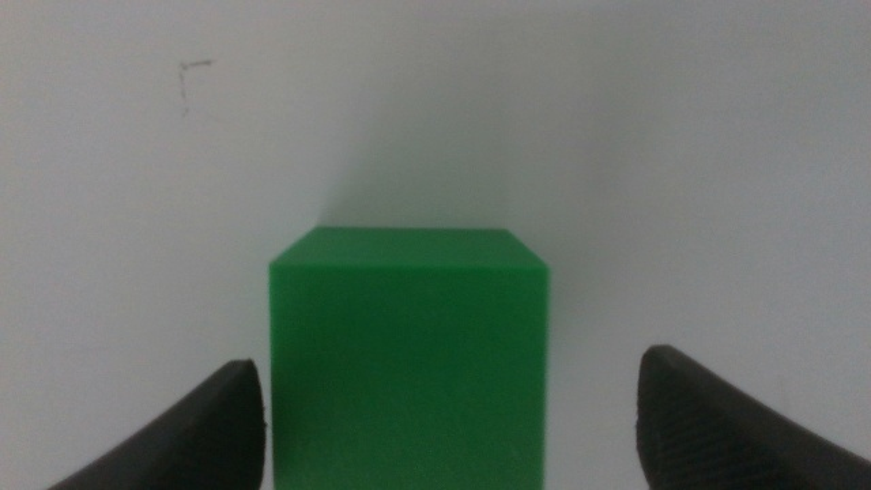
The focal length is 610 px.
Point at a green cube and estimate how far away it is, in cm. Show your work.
Position in the image: (410, 357)
Edge pixels: (271, 358), (546, 358)
Apparent size = 546 - 271 = 275 px
Physical size ≈ 5.2 cm
Depth = focal length × physical size / apparent size = 610 × 5.2 / 275 = 11.5 cm
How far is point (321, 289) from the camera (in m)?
0.112
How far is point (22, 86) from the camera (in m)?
0.160
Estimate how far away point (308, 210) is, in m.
0.165
